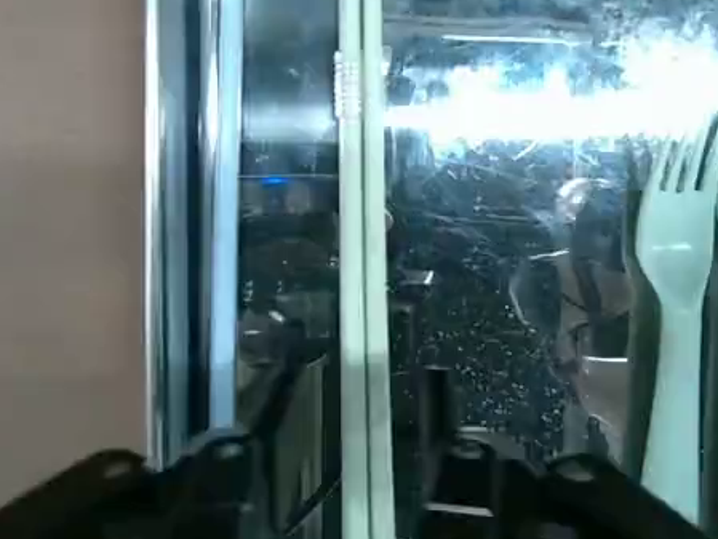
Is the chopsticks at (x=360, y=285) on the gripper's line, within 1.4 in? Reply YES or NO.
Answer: YES.
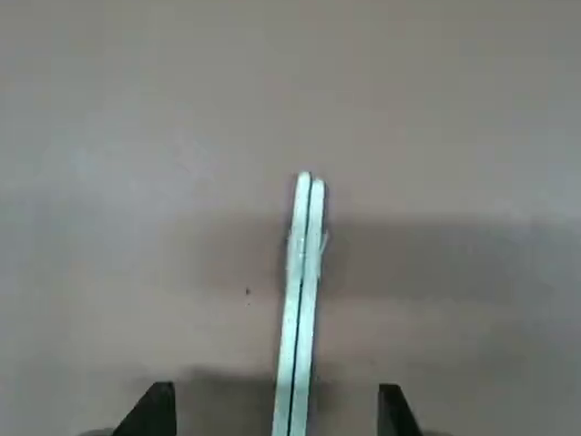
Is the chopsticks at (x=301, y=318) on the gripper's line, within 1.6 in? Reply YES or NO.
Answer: YES.
